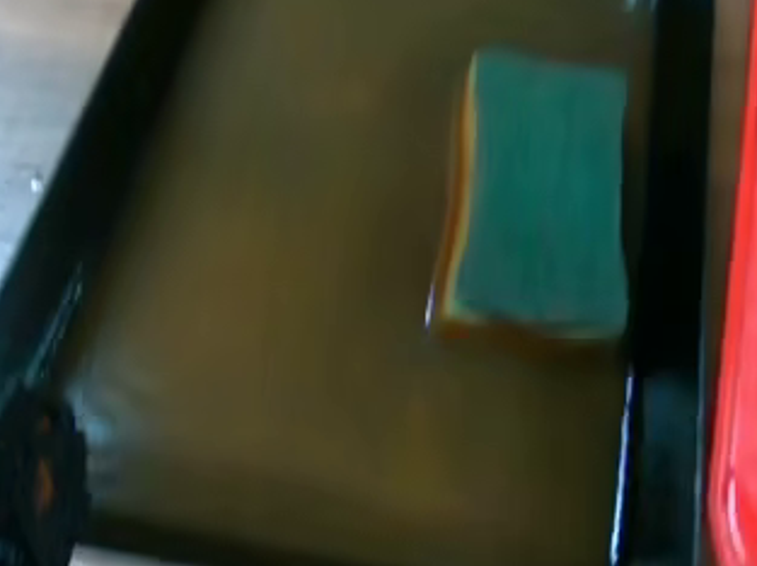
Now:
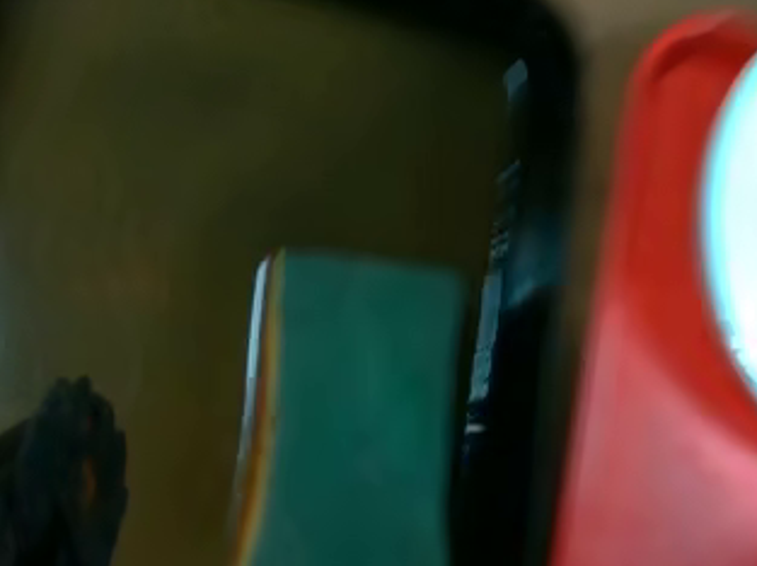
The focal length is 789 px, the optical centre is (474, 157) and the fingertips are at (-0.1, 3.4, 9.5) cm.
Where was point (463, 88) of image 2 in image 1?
out of view
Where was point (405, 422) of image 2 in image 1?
[584, 177]
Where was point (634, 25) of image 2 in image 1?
out of view
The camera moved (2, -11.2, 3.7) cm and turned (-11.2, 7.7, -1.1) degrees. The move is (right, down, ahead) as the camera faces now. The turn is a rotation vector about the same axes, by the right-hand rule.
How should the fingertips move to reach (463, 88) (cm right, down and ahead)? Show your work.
Same point in image 1: out of view, so can't triangulate
Estimated depth ≈ 26.8 cm
Right of the camera = (x − centre x) × depth / focal length = (463 − 474) × 26.8 / 789 = -0.4 cm
Down from the camera = (y − centre y) × depth / focal length = (88 − 157) × 26.8 / 789 = -2.3 cm
From the fingertips = (right, down, depth) − fingertips = (-0.4, -2.3, 26.8) − (-0.1, 3.4, 9.5) = (-0.3, -5.7, 17.3) cm
Is that point where the fingertips would close? no
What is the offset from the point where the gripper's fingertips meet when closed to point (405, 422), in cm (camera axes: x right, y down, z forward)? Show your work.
Same point in image 1: (584, 177)
Lens distortion: small
Corrected for the turn = (584, 177) rotated by (11.2, -7.7, 1.1) degrees = (479, 23)
Parallax in y = 23 − 422 = -399 px
Pixels from centre = 23 − 157 = -134 px
Depth = (focal length × move down − pixels from centre × move ahead) / parallax = (789 × (-11.2) − (-134) × 3.7) / (-399) = (-8836.8 − (-495.8)) / (-399) = -8341 / (-399) = 20.9 cm
Right of the camera = (x − centre x) × depth / focal length = (405 − 474) × 20.9 / 789 = -1.8 cm
Down from the camera = (y − centre y) × depth / focal length = (422 − 157) × 20.9 / 789 = 7.0 cm
From the fingertips = (right, down, depth) − fingertips = (-1.8, 7.0, 20.9) − (-0.1, 3.4, 9.5) = (-1.7, 3.6, 11.4) cm
Is that point where the fingertips would close? no
